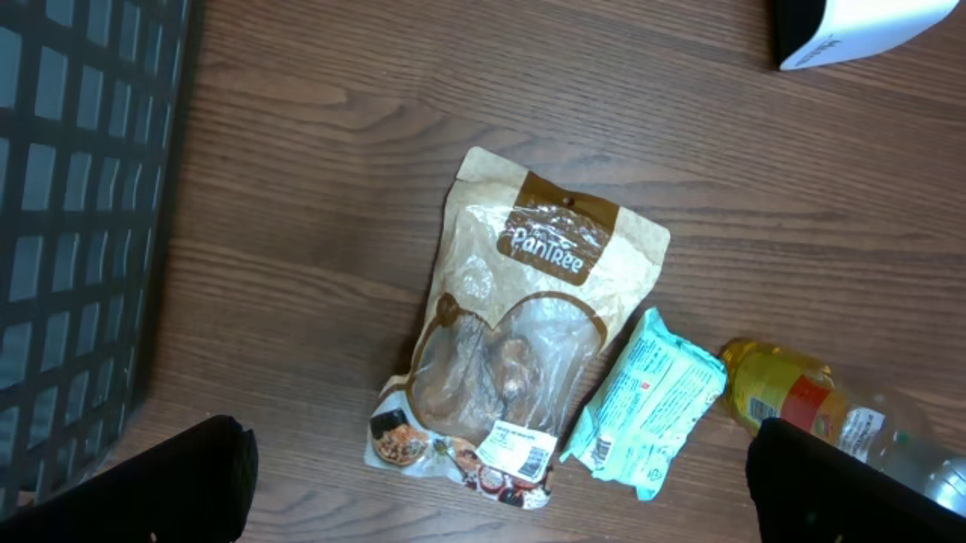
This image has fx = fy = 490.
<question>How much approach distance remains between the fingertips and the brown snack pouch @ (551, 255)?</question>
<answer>about 23.6 cm</answer>
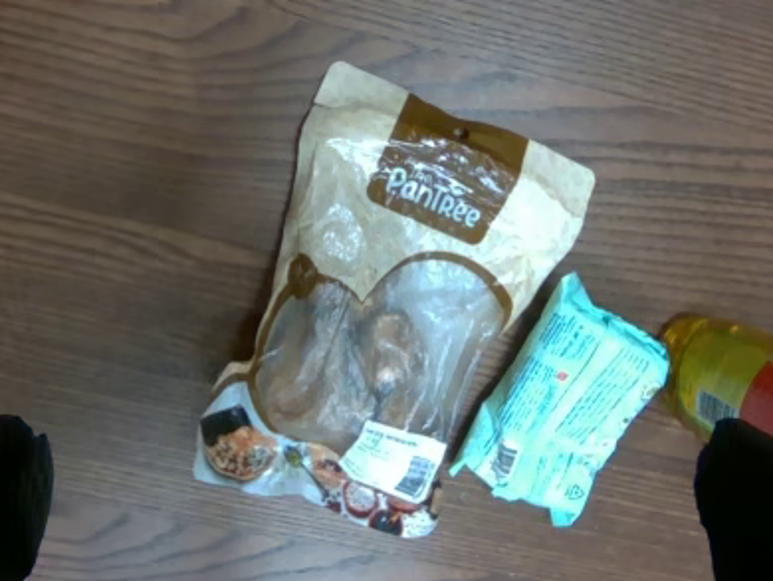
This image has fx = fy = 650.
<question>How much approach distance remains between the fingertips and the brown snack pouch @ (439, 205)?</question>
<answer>about 23.6 cm</answer>
